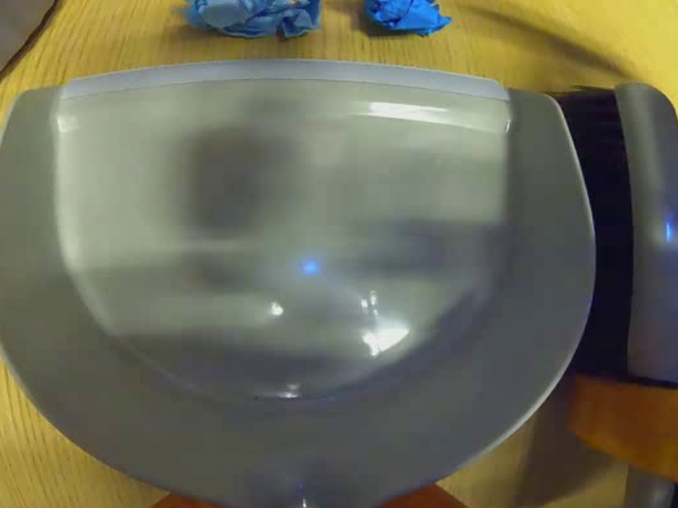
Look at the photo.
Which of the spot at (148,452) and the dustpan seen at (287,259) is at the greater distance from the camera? The dustpan seen at (287,259).
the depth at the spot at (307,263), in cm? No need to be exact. 15 centimetres.
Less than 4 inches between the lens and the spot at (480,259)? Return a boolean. False
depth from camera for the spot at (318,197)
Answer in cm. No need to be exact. 15 centimetres.
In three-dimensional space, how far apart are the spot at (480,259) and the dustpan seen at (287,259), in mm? 76 millimetres.
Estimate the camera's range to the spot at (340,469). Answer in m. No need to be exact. 0.11 metres.
